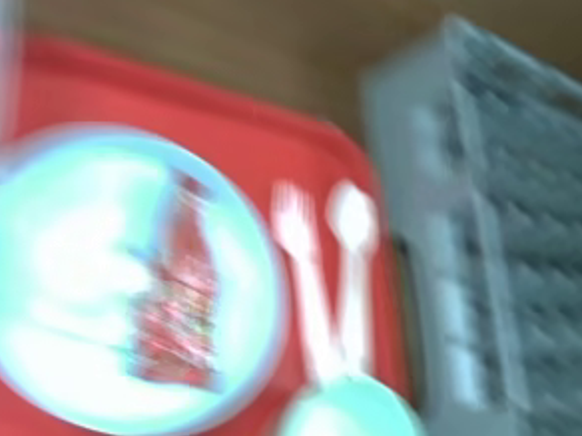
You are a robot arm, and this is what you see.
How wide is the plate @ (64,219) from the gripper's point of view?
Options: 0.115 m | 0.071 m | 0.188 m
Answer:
0.188 m
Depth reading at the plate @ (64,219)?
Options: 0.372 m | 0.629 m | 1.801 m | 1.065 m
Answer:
0.372 m
